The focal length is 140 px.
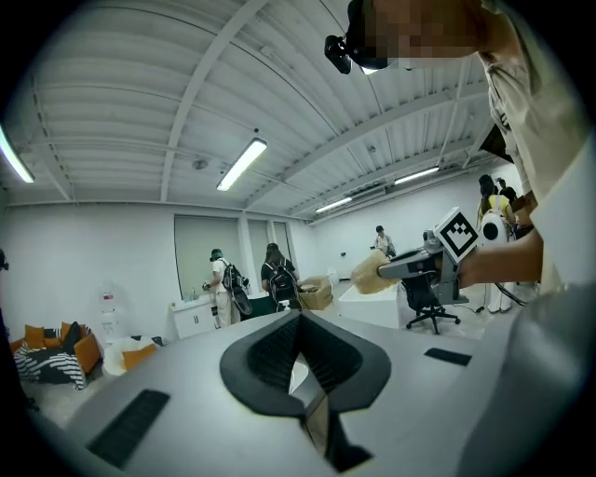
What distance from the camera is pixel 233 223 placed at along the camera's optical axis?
11.568 feet

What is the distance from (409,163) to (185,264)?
5317 mm

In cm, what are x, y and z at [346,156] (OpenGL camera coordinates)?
(93.0, 161.2, -235.8)

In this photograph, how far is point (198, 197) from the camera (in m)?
2.61

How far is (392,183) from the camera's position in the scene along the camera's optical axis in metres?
3.54

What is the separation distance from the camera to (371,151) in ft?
7.34

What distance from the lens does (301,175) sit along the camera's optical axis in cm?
284.5

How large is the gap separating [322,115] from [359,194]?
3039mm

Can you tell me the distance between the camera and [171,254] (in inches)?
84.33

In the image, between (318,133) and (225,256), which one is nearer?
(318,133)

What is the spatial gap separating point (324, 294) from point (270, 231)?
8.204ft

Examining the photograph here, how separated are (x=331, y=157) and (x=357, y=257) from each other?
11.927ft

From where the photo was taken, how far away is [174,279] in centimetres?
206.9

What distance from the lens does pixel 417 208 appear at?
11.561 feet

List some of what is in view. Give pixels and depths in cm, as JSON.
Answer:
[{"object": "sponge", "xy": [372, 273], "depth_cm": 26.1}]

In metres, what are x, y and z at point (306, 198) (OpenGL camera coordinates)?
(0.260, 1.244, -4.097)

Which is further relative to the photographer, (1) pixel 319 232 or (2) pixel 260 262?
(1) pixel 319 232

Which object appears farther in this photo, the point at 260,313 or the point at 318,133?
the point at 260,313
